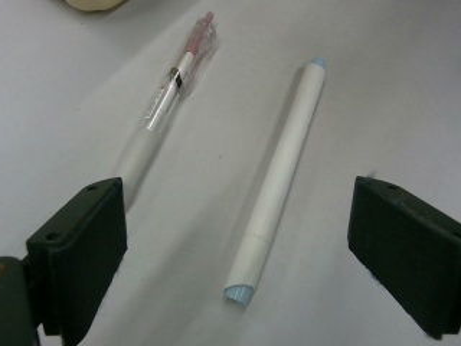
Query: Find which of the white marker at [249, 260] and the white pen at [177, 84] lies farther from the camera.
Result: It would be the white pen.
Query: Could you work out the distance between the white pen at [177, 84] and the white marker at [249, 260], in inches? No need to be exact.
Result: The distance is about 4 inches.
